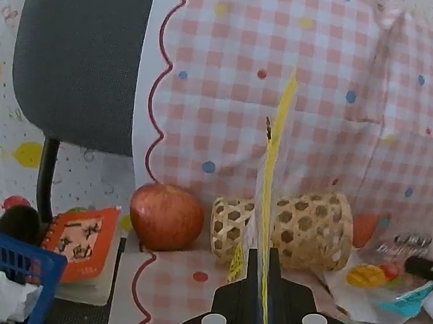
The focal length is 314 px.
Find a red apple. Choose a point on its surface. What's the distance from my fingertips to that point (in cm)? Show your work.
Where the fingertips would meet: at (259, 263), depth ≈ 13.1 cm
Red apple: at (166, 216), depth ≈ 30.3 cm
Forward = object depth − fingertip depth = 30.3 − 13.1 = 17.2 cm
Right of the fingertips ≈ -9.4 cm
Down from the fingertips ≈ 0.0 cm
Straight-line distance = √(forward² + right² + down²) = √(17.2² + (-9.4)² + 0.0²) = 19.6 cm
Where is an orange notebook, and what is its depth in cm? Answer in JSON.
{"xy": [83, 245], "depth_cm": 24.5}
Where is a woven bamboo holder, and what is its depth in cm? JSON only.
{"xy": [309, 230], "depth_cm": 28.4}
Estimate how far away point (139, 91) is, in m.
0.288
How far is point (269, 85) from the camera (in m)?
0.311
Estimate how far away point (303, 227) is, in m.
0.284
